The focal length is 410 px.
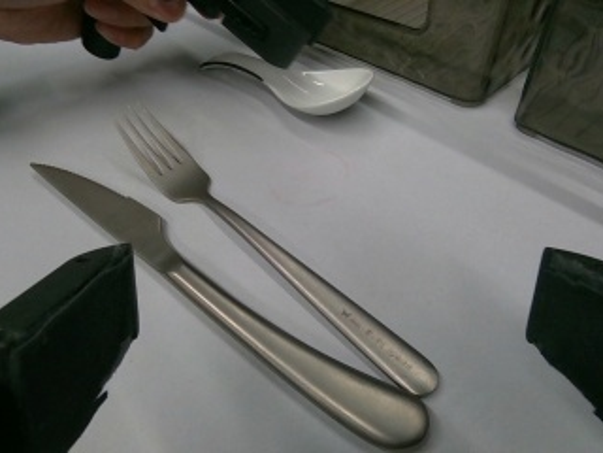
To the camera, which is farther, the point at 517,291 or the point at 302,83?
the point at 302,83

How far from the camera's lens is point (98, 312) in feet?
0.226

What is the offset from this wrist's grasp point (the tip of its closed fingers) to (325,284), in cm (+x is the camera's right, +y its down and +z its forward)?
(0.3, 1.5, 4.4)

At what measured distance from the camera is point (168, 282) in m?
0.167

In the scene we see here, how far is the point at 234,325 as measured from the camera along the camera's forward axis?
0.491 ft

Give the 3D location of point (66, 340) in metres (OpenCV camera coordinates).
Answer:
(-0.036, 0.017, 0.061)

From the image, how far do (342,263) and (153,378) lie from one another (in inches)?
3.19

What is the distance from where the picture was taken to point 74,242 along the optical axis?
189 millimetres

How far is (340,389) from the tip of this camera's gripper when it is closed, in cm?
5.0

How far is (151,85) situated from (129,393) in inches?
8.08

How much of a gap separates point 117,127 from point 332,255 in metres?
0.164

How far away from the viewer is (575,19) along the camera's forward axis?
16.0cm

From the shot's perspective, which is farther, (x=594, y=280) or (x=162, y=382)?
(x=162, y=382)

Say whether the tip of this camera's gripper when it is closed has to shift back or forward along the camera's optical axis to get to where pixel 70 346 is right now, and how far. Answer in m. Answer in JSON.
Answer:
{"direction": "back", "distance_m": 0.051}

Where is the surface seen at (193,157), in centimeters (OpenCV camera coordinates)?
(-5.8, -3.7, 21.7)

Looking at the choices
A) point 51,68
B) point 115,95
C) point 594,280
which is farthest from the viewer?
point 51,68

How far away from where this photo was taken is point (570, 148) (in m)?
0.188

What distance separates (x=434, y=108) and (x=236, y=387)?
0.549ft

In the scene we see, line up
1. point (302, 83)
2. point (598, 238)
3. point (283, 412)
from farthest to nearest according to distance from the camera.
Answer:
point (302, 83) → point (598, 238) → point (283, 412)

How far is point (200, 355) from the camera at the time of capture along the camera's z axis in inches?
5.73

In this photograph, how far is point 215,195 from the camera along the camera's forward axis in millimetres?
197

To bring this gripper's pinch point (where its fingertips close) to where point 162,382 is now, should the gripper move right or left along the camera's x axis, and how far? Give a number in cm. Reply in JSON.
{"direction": "left", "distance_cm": 5.4}

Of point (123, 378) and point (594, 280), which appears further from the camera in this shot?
point (123, 378)

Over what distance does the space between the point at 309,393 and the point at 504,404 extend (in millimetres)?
58

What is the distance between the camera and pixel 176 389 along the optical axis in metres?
0.139

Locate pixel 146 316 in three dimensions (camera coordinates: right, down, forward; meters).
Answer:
(-0.061, 0.035, 0.159)

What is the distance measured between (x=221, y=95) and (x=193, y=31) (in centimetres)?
10.2
